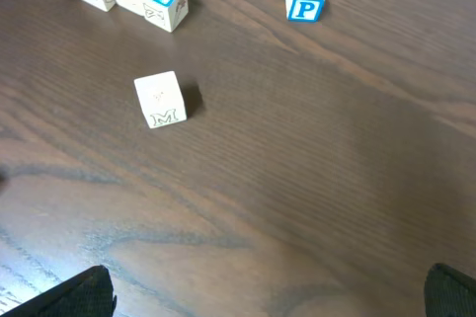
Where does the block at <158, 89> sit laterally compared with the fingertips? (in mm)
Left: 80 millimeters
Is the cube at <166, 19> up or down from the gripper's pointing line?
Up
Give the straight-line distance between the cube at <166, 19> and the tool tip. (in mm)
258 millimeters
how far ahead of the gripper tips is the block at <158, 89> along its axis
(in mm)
170 millimeters
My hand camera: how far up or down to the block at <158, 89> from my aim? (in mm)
Up: 29 millimeters
